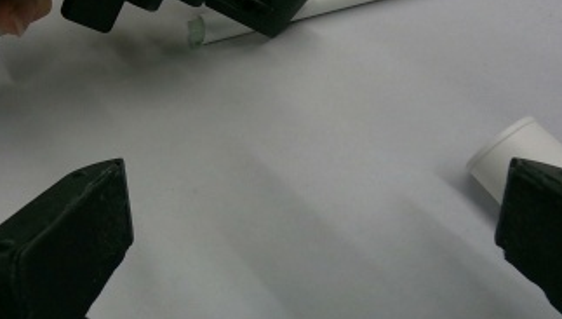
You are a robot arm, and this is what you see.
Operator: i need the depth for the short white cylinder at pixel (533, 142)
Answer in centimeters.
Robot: 10.7 centimeters.
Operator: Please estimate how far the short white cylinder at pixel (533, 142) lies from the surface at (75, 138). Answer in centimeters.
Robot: It's about 16.5 centimeters.
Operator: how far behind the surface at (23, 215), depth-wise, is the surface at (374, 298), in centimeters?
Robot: About 5.1 centimeters further away.
